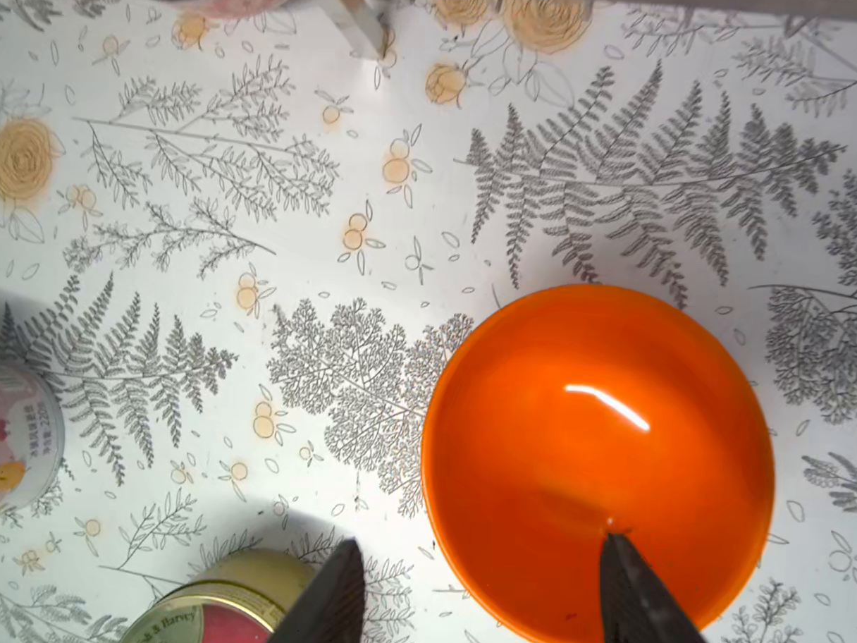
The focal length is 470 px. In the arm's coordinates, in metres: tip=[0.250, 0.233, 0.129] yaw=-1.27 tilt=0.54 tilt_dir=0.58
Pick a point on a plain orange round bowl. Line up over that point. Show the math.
Plain orange round bowl: pixel (594, 426)
Going straight down, the gripper lands at: (518, 441)
Offset right in the picture ≈ 0.031 m
Offset up in the picture ≈ 0.005 m
Picture right, in the arm's axes = (cos(yaw), sin(yaw)) = (cos(-1.27), sin(-1.27)) = (0.296, -0.955)
Picture up, in the arm's axes = (-sin(yaw), cos(yaw)) = (0.955, 0.296)
Move = offset right × picture right + offset up × picture up = 0.031 × (0.296, -0.955) + 0.005 × (0.955, 0.296) = (0.014, -0.028) m
Target = tip + move = (0.250, 0.233) + (0.014, -0.028) = (0.264, 0.205) m
Distance to move = √(0.014² + (-0.028)²) = 0.031 m
Lined up to begin with (within 0.02 m)? 0.031 ≥ 0.02, so no
